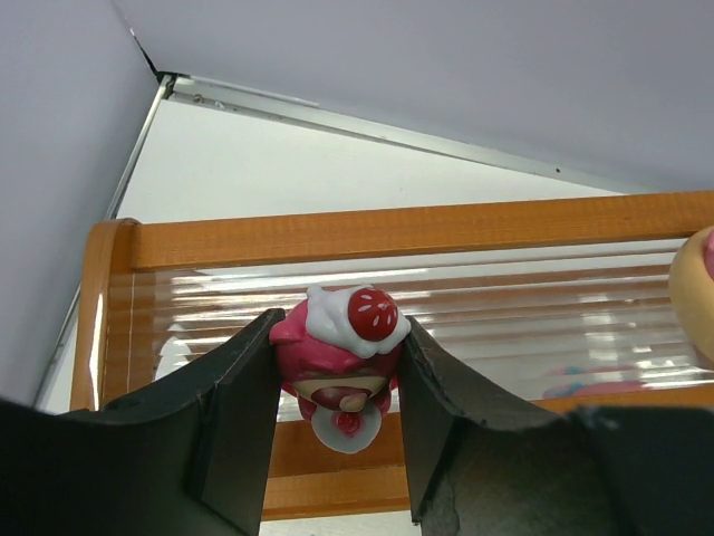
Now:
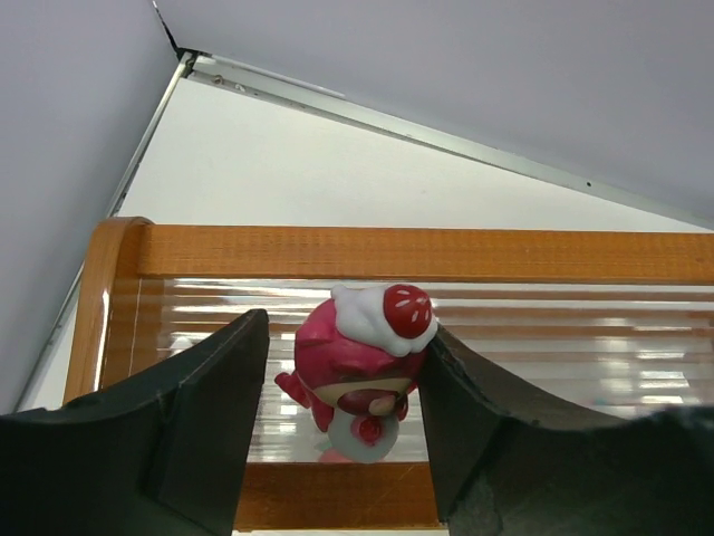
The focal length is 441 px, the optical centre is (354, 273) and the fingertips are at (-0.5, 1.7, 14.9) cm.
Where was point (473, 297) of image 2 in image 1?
[430, 267]
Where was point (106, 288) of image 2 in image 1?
[103, 282]
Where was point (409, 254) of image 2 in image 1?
[369, 232]
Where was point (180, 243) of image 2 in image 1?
[166, 239]
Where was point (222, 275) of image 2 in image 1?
[206, 263]
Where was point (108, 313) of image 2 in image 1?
[106, 304]
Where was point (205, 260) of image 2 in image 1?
[190, 251]
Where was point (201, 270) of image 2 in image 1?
[186, 260]
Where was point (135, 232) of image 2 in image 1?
[126, 232]
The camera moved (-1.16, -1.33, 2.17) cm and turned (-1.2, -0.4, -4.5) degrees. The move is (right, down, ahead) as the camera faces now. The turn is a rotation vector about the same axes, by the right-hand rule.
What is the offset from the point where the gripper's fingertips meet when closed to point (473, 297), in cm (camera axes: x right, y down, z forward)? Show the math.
Same point in image 1: (430, 267)
Lens distortion: small
Without the rotation = (430, 267) rotated by (1.2, 0.4, 4.5) degrees = (434, 264)
Shift in x = 434 - 473 = -39 px
Pixels from centre = 434 - 354 = 80 px
Depth = (focal length * move right - pixels from centre * move ahead) / shift = (441 * (-1.16) - 80 * 2.17) / (-39) = (-511.56 - 173.6) / (-39) = -685.16 / (-39) = 17.6 cm
Right of the camera = (x - centre x) * depth / focal length = (473 - 354) * 17.6 / 441 = 4.7 cm
Down from the camera = (y - centre y) * depth / focal length = (297 - 273) * 17.6 / 441 = 1.0 cm
Offset = (right, down, depth) - fingertips = (4.7, 1.0, 17.6) - (-0.5, 1.7, 14.9) = (5.2, -0.7, 2.7) cm
Between the fingers? no
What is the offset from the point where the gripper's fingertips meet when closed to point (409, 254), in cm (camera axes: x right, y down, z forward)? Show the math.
Same point in image 1: (369, 232)
Lens distortion: small
Without the rotation = (369, 232) rotated by (1.2, 0.4, 4.5) degrees = (376, 224)
Shift in x = 376 - 409 = -33 px
Pixels from centre = 376 - 354 = 22 px
Depth = (focal length * move right - pixels from centre * move ahead) / shift = (441 * (-1.16) - 22 * 2.17) / (-33) = (-511.56 - 47.74) / (-33) = -559.3 / (-33) = 16.9 cm
Right of the camera = (x - centre x) * depth / focal length = (409 - 354) * 16.9 / 441 = 2.1 cm
Down from the camera = (y - centre y) * depth / focal length = (254 - 273) * 16.9 / 441 = -0.7 cm
Offset = (right, down, depth) - fingertips = (2.1, -0.7, 16.9) - (-0.5, 1.7, 14.9) = (2.6, -2.4, 2.0) cm
Between the fingers? no
